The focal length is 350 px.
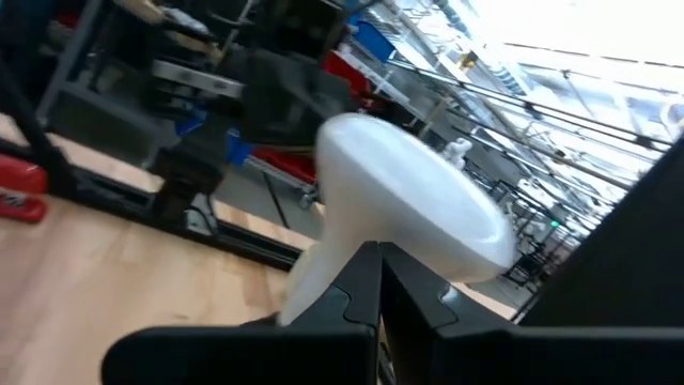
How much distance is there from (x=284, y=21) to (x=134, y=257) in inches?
13.48

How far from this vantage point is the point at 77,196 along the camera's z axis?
438mm

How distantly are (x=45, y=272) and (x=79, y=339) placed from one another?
85 millimetres

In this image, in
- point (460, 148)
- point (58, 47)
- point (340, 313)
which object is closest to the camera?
point (340, 313)

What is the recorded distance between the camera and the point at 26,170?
36.1cm

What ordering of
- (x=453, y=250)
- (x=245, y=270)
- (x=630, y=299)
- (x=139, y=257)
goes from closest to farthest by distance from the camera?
(x=453, y=250) → (x=139, y=257) → (x=245, y=270) → (x=630, y=299)

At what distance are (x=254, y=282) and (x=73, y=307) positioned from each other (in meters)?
0.244

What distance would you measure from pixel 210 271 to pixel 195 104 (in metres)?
0.307

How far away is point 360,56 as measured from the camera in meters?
3.117

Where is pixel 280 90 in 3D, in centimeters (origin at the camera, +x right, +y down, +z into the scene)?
(-4.2, -6.9, 23.0)

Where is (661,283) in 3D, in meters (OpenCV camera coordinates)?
(0.866, 0.244, 0.942)

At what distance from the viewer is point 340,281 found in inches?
3.03

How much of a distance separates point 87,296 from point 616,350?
434 mm

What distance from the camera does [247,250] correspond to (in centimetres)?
57.7

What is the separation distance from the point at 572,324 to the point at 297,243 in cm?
91.4

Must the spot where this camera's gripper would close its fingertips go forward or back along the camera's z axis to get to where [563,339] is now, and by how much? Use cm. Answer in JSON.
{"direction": "back", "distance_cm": 7.3}

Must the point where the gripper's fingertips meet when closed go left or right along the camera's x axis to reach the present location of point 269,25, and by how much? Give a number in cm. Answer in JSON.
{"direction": "left", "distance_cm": 6.7}

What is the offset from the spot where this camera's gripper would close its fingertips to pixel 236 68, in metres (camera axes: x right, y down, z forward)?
(-0.086, -0.107, 0.137)

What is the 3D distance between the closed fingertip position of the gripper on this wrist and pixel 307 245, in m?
0.666

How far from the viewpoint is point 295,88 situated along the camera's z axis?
231 mm

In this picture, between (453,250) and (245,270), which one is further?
(245,270)

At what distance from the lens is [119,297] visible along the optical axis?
0.371 m

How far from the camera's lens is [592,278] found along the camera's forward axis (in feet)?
3.546

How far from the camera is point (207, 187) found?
0.524m

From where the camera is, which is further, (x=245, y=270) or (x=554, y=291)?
(x=554, y=291)

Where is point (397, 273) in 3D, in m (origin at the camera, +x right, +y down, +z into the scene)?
(0.013, 0.019, 0.083)

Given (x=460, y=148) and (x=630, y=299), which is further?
(x=460, y=148)
